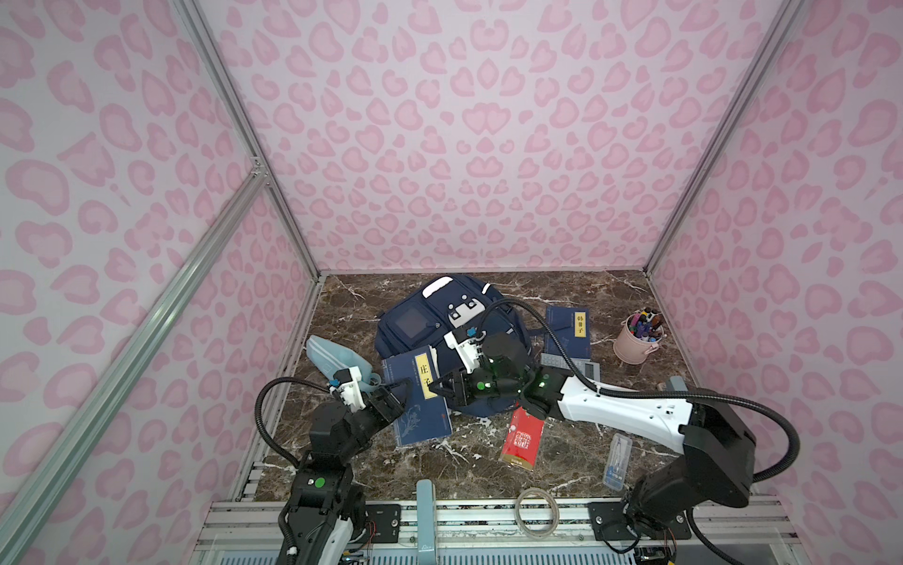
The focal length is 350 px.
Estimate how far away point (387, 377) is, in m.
0.778
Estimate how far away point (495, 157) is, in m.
0.968
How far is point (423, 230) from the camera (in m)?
1.142
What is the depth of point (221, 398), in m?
0.818
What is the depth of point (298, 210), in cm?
107.5
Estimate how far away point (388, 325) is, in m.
1.010
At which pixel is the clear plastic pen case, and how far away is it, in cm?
(616, 467), 80.7 cm
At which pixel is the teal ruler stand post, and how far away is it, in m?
(426, 490), 0.740 m
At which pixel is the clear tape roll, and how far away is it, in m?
(557, 512), 0.742 m
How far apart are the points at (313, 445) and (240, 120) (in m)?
0.773
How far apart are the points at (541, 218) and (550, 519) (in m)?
0.813
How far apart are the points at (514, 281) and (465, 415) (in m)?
0.497
